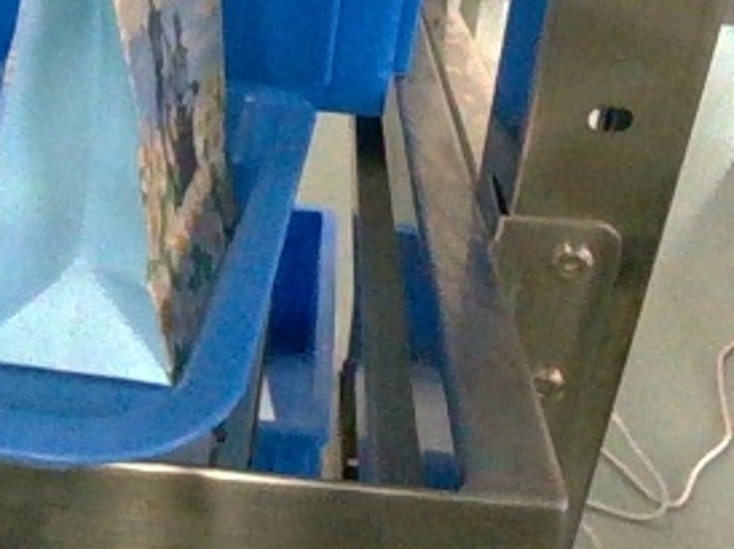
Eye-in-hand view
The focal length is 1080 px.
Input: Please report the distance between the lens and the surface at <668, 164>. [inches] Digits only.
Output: 12.9
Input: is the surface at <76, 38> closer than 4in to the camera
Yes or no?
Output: no
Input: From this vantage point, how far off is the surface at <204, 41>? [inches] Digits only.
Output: 13.3
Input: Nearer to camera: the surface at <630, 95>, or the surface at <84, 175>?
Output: surface at <84, 175>
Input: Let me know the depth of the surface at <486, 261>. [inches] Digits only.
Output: 13.1
